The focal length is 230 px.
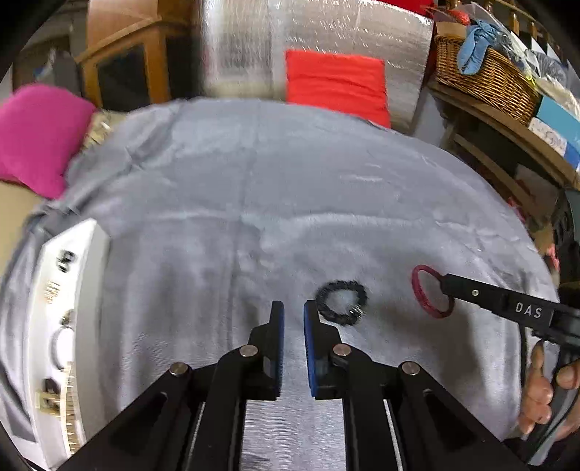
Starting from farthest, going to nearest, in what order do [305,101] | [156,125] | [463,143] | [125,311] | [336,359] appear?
[463,143] → [305,101] → [156,125] → [125,311] → [336,359]

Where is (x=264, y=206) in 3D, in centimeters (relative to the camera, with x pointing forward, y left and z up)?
(32.4, 3.7, 4.2)

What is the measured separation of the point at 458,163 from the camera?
21.74 inches

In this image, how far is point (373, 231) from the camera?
0.29 m

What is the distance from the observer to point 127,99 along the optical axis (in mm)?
609

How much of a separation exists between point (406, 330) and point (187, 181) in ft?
1.30

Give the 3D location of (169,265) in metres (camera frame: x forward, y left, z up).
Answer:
(0.235, 0.141, -0.034)

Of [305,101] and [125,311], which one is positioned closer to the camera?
[125,311]

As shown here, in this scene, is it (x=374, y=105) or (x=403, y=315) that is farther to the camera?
(x=374, y=105)

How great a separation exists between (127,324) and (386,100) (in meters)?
0.99

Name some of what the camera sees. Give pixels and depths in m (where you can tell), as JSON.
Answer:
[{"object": "grey blanket", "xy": [254, 203], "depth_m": 0.328}, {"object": "black beaded bracelet", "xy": [340, 304]}, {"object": "red cushion", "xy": [335, 82], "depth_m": 0.684}, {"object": "wicker basket", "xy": [485, 82]}, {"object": "white jewelry tray", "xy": [89, 276]}, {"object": "pink cushion", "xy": [38, 133]}]

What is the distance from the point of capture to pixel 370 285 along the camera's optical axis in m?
0.23

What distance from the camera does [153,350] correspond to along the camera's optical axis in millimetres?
165

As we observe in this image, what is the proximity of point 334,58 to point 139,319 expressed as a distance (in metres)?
0.98

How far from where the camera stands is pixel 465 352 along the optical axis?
0.17 meters

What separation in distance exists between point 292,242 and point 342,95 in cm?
67.7

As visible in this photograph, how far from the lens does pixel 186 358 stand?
16.5 cm

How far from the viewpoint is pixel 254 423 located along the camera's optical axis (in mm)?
134
